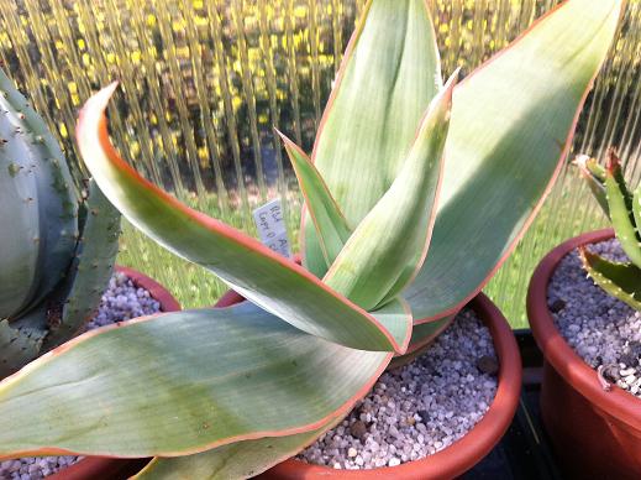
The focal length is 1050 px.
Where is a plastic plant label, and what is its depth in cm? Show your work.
Position in the image: (272, 227)
Edges: (264, 204), (288, 257)
Size in pixels = √((288 − 264)² + (257 − 204)²) = 58 px
Physical size ≈ 3.6 cm
Depth = focal length × physical size / size in pixels = 1050 × 3.6 / 58 = 65.2 cm
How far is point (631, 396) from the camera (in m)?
0.561
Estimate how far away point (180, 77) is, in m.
0.711
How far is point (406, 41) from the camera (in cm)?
56.2
